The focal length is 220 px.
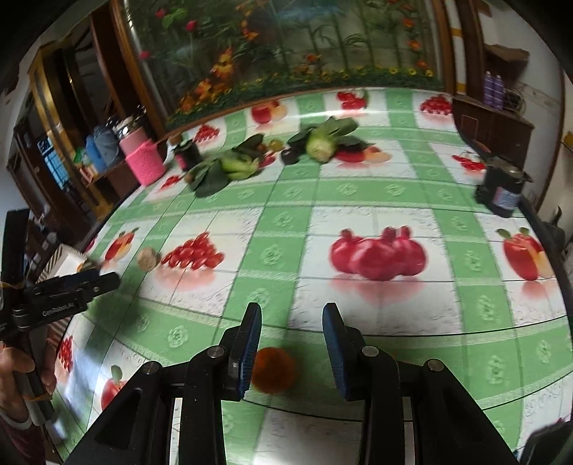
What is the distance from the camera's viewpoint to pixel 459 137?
30.6 centimetres

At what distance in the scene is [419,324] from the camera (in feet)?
0.441

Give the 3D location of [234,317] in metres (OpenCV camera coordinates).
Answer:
(-0.044, 0.052, 0.175)

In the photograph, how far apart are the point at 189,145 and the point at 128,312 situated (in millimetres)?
366

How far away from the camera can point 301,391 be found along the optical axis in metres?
0.126

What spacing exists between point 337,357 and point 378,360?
0.017 metres

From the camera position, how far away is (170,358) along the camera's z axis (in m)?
0.159

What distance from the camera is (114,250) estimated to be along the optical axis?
12.03 inches

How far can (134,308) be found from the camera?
8.10 inches

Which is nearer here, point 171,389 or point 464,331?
point 171,389

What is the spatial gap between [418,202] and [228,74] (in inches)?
48.87

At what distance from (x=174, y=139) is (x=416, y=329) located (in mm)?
516

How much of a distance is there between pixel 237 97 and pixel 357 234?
1.250 m

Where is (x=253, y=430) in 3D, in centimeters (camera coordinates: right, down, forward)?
(-2.3, 11.6, 11.1)

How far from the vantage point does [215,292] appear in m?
0.197

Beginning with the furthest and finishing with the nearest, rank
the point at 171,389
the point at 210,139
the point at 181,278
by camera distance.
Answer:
the point at 210,139 → the point at 181,278 → the point at 171,389

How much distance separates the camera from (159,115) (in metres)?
1.066

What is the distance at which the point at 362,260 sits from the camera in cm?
18.4

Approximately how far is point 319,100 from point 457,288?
1.471 ft

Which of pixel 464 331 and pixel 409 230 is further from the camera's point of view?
pixel 409 230

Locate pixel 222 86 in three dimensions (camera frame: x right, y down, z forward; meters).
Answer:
(-0.381, -0.968, 0.957)

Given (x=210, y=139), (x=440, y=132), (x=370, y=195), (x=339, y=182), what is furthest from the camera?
(x=210, y=139)

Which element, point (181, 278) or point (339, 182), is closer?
point (181, 278)
